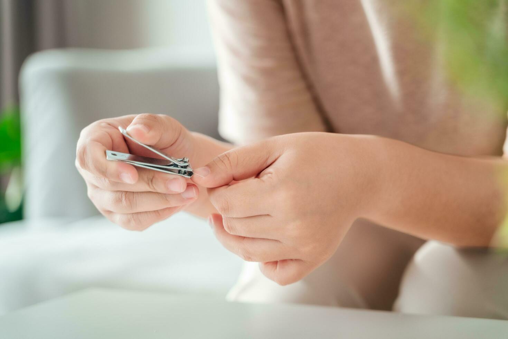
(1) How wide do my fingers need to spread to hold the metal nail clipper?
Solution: 1.3 centimetres.
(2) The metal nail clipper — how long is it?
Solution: 5.6 centimetres.
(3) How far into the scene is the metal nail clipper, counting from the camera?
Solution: 46.8 centimetres.
